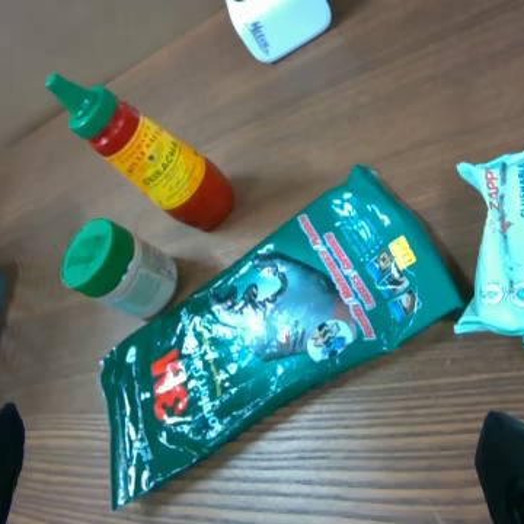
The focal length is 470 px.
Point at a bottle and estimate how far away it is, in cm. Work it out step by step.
Pixel: (185, 184)
Opposite edges: (48, 78), (226, 216)
Size in the image = √((226 − 48)² + (216 − 78)²) = 225 px
True size ≈ 17.9 cm
Depth = focal length × true size ÷ size in the image = 470 × 17.9 ÷ 225 = 37.4 cm
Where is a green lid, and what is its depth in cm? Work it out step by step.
Pixel: (101, 252)
Opposite edges: (81, 291), (114, 225)
Size in the image = √((114 − 81)² + (291 − 225)²) = 74 px
True size ≈ 6.0 cm
Depth = focal length × true size ÷ size in the image = 470 × 6.0 ÷ 74 = 38.1 cm
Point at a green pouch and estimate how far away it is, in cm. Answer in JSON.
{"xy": [339, 286], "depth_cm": 32.1}
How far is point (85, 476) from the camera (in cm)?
40.5
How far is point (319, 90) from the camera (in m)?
0.438
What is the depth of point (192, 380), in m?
0.357
